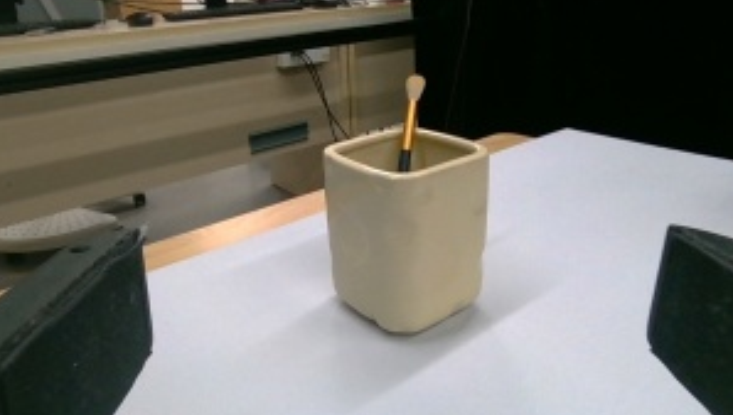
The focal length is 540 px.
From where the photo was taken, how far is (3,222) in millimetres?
1247

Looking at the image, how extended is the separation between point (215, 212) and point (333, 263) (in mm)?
1813

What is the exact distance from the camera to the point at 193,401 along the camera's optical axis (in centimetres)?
28.3

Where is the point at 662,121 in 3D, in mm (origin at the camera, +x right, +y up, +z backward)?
(705, 205, -1306)

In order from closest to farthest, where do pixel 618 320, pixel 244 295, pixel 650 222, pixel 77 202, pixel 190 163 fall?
pixel 618 320
pixel 244 295
pixel 650 222
pixel 77 202
pixel 190 163

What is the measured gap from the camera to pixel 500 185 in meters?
0.559

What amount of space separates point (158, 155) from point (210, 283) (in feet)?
3.769

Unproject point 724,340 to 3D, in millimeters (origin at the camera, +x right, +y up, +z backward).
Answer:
(53, -20, -81)

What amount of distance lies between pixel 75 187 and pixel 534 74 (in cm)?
128.4

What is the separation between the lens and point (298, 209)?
1.851 ft

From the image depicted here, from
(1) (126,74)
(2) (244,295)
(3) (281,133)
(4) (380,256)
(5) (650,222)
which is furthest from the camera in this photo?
(3) (281,133)

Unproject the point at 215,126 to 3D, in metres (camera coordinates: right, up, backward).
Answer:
(-0.434, 0.232, -1.511)

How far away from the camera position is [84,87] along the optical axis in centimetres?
126.1

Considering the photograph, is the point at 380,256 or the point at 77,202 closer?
the point at 380,256

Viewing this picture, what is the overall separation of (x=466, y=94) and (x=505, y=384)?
1.376m

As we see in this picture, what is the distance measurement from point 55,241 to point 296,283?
63.48 inches

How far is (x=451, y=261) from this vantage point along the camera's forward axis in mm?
322

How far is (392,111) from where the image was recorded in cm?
190.0

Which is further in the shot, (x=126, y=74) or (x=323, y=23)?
(x=323, y=23)

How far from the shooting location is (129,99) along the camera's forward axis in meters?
1.336

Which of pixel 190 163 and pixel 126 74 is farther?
pixel 190 163

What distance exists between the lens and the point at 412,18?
4.807ft

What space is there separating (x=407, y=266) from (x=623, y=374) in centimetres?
13.0
